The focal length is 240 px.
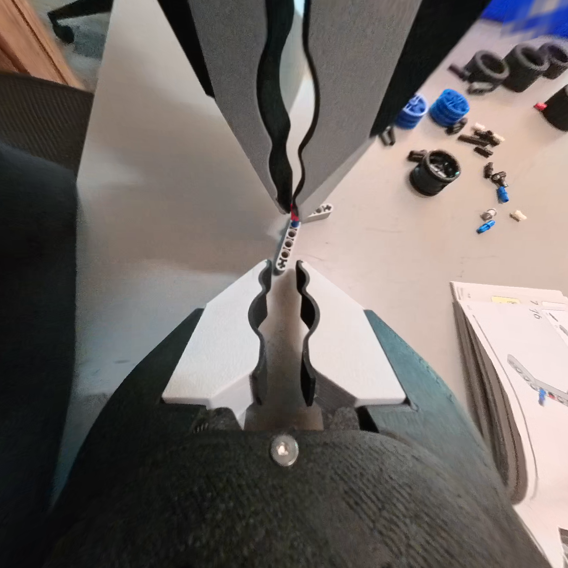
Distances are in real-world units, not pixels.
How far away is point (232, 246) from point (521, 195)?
272 mm

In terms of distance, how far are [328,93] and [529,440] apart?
19.7 centimetres

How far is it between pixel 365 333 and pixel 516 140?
1.042 feet

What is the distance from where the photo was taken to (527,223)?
0.215 meters

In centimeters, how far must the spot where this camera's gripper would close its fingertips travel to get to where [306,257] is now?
2.1

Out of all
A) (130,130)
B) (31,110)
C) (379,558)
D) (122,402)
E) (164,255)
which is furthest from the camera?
(31,110)

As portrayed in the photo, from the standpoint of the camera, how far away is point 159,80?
0.616ft

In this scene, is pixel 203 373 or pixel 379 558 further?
pixel 203 373

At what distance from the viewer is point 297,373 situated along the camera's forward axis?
14.2 centimetres

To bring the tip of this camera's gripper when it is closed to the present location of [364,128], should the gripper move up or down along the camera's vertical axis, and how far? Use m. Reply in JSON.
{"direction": "up", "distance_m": 0.036}

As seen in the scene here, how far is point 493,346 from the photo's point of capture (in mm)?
155

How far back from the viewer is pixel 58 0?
44.01 inches

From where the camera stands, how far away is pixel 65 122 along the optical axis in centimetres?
19.9

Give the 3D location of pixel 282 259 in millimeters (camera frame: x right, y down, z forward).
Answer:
(-1, -16, 155)

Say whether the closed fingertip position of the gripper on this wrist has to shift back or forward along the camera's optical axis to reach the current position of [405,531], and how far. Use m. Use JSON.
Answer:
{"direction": "back", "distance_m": 0.113}

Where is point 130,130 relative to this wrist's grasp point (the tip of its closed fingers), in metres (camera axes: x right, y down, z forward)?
(-0.110, -0.095, 0.017)

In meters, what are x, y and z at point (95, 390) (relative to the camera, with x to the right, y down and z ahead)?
(-0.096, 0.055, 0.122)

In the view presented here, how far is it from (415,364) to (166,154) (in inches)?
7.71

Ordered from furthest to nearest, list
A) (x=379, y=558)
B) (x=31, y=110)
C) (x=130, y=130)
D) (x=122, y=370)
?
1. (x=31, y=110)
2. (x=130, y=130)
3. (x=122, y=370)
4. (x=379, y=558)

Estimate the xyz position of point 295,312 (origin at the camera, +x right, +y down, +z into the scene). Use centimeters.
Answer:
(0.8, 1.9, 15.3)

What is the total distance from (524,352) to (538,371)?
0.012 m

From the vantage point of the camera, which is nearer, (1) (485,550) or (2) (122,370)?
(1) (485,550)

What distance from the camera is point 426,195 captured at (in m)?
0.202

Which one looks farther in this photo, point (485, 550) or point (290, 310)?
point (290, 310)

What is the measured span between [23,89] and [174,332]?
0.283 metres

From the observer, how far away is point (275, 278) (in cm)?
15.8

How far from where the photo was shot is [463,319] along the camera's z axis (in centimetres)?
17.1
